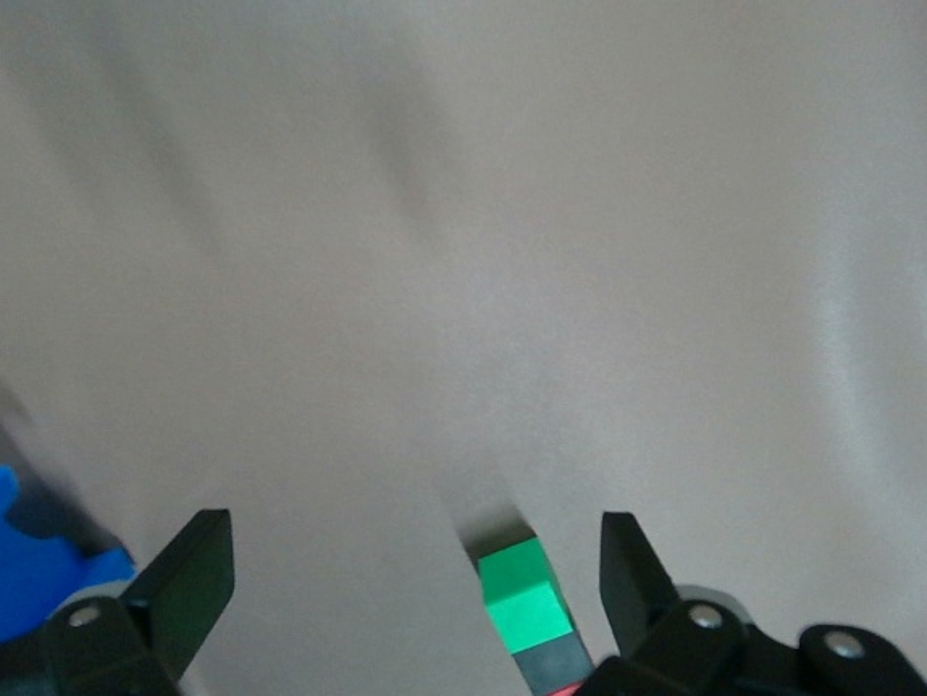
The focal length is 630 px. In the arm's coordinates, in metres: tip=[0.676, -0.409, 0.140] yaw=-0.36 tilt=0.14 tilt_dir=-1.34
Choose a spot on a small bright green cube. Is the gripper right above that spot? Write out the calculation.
Small bright green cube: at (525, 606)
Spot straight below the gripper: (411, 385)
Offset right in the picture: about 0.050 m
Offset up in the picture: about -0.104 m
Picture right, in the arm's axes = (cos(yaw), sin(yaw)) = (cos(-0.36), sin(-0.36)) = (0.936, -0.352)
Picture up, in the arm's axes = (-sin(yaw), cos(yaw)) = (0.352, 0.936)
Move = offset right * picture right + offset up * picture up = 0.050 * (0.936, -0.352) + (-0.104) * (0.352, 0.936) = (0.010, -0.115) m
Target = tip + move = (0.676, -0.409) + (0.010, -0.115) = (0.686, -0.524) m
Length of the move = sqrt(0.010^2 + (-0.115)^2) = 0.115 m
Lined up (within 0.02 m)? 0.115 >= 0.02, so no
